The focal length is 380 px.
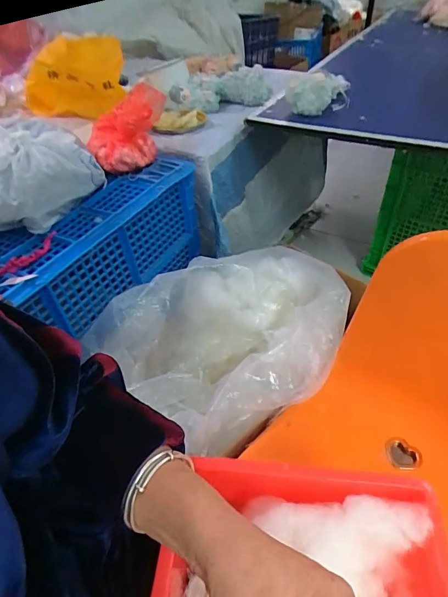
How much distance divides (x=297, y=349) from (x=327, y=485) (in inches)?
11.11

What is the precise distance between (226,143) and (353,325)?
0.442 m

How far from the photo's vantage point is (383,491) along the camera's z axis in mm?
354

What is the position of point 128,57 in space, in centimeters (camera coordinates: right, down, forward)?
(-26.1, -66.1, 105.0)

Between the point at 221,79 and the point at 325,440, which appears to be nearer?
the point at 325,440

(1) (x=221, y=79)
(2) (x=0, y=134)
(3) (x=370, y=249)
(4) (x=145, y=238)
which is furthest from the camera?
(3) (x=370, y=249)

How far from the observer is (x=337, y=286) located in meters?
0.687

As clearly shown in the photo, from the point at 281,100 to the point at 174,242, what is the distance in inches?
17.23

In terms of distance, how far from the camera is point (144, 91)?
2.186ft

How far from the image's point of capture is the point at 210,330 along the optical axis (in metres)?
0.743

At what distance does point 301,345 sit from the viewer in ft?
2.087

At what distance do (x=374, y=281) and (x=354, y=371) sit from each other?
0.479ft

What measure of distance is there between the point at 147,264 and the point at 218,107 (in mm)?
436

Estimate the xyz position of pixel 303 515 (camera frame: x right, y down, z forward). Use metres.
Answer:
(0.072, 0.196, 0.346)

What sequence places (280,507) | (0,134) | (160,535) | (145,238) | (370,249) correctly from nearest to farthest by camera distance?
(160,535) < (280,507) < (0,134) < (145,238) < (370,249)

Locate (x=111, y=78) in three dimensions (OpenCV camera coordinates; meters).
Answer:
(-0.216, -0.424, 0.739)

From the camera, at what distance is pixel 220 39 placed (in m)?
1.138

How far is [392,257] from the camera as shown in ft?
1.694

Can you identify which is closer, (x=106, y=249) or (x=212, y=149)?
(x=106, y=249)

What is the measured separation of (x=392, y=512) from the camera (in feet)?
1.100

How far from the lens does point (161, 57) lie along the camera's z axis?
3.252ft

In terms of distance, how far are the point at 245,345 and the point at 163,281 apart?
205 mm

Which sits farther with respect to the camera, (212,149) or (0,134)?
(212,149)
